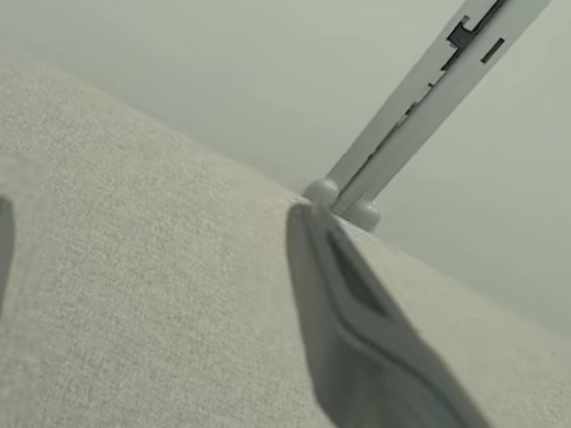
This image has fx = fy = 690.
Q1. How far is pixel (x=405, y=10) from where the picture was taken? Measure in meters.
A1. About 0.84 m.

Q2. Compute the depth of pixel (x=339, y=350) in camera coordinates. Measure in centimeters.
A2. About 9 cm.

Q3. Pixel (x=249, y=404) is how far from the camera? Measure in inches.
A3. About 13 in.

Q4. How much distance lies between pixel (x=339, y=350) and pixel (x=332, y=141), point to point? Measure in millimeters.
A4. About 849 mm.

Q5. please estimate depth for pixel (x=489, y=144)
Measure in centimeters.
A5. About 93 cm.

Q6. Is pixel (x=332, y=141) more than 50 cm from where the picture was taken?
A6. Yes.

